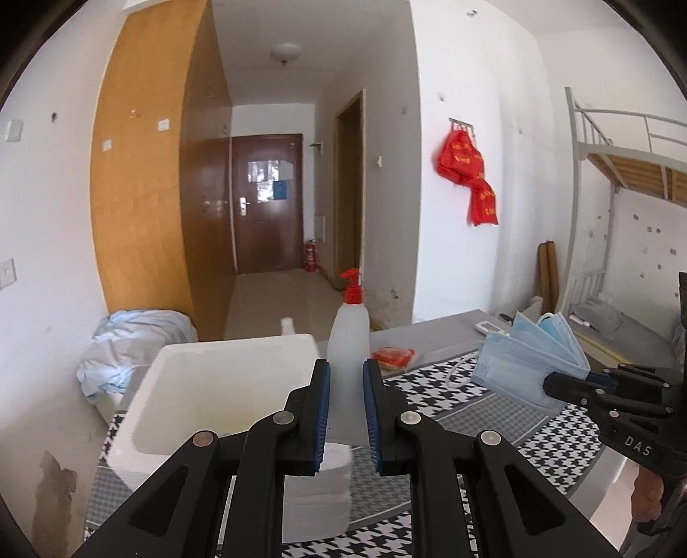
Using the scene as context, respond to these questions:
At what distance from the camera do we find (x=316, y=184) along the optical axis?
11.352 ft

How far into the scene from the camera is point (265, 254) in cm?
372.6

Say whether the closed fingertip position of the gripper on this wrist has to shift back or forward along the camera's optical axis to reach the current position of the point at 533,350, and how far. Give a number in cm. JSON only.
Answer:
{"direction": "forward", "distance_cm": 2.6}

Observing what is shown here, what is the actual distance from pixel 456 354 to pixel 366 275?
1.742 metres

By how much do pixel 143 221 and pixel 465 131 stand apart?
6.118ft

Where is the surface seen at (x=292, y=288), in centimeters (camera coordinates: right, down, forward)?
(-64.2, -12.4, 315.0)

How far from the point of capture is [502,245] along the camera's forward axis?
1676 millimetres

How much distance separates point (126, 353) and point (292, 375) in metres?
1.070

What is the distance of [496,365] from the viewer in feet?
0.572

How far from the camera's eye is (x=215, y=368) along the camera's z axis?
258 millimetres

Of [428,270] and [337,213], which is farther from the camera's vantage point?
[337,213]

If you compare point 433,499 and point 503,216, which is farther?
point 503,216

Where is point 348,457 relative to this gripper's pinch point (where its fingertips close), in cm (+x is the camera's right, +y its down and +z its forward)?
(0.2, 6.3, 1.2)

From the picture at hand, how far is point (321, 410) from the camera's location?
0.086m

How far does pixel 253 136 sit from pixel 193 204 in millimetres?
2480

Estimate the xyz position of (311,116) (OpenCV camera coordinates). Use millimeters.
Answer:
(-498, -2689, 3191)

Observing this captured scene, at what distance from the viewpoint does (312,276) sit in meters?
3.573

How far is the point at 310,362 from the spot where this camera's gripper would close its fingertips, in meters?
0.120

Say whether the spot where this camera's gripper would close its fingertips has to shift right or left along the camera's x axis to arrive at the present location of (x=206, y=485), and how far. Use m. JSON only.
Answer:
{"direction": "left", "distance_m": 0.036}

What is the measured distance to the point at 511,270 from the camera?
180.2 cm

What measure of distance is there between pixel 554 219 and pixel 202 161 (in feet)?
9.805

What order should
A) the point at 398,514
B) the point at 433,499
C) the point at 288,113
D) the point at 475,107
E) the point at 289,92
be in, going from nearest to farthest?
the point at 433,499 < the point at 398,514 < the point at 475,107 < the point at 289,92 < the point at 288,113

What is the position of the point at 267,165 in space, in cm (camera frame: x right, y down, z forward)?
(-109.7, -188.1, 328.6)

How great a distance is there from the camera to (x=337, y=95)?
229.2cm

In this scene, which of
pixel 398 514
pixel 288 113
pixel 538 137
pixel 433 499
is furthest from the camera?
pixel 288 113

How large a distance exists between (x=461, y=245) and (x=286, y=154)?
292.4cm

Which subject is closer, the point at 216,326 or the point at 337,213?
the point at 216,326
